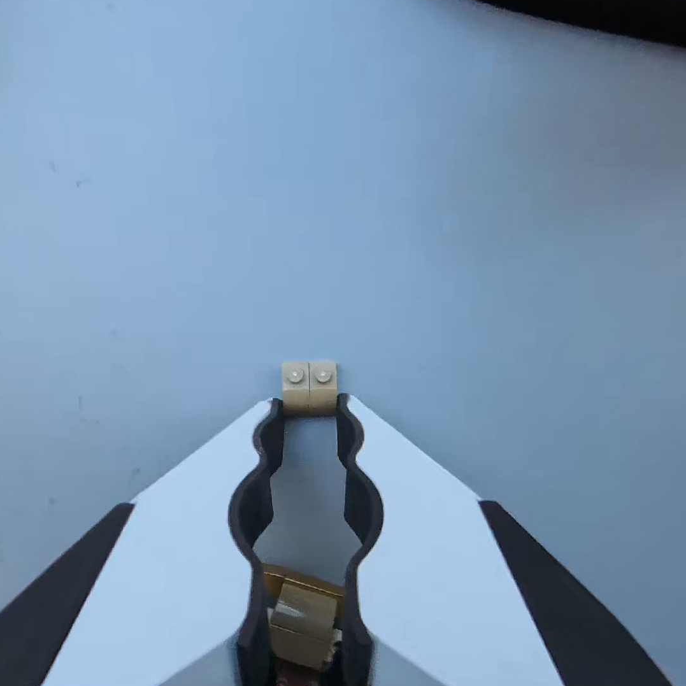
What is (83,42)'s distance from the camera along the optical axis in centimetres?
16.8

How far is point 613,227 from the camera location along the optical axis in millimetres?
163

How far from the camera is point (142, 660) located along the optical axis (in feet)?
0.19

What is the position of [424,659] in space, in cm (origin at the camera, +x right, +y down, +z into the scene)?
(1.1, 4.2, 6.1)

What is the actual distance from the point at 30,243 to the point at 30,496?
7.7 cm

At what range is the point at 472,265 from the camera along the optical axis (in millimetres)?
161

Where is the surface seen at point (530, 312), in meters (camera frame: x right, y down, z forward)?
(0.054, -0.006, 0.160)

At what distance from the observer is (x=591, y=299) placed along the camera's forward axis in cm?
16.0

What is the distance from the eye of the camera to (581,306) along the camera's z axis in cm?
16.0

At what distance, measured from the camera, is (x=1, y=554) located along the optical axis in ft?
0.48

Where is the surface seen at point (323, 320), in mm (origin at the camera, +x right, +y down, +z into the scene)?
(-7, -4, 158)

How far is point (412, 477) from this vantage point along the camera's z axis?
0.324 feet

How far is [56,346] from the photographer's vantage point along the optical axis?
156 millimetres
